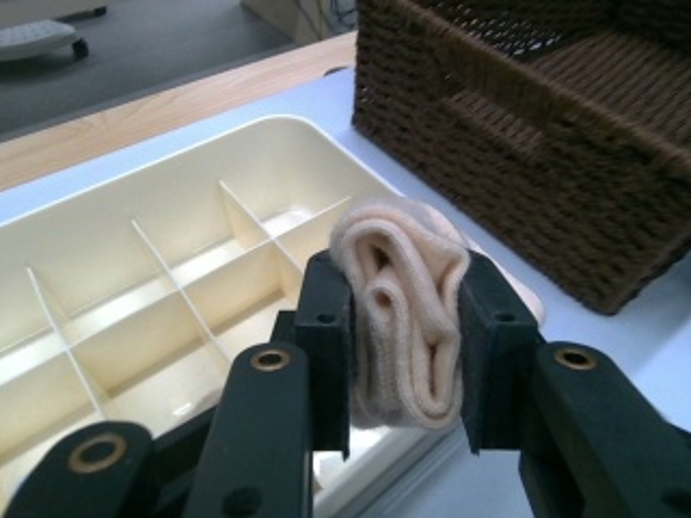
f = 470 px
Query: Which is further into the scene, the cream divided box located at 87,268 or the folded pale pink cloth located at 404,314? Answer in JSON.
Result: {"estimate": "cream divided box"}
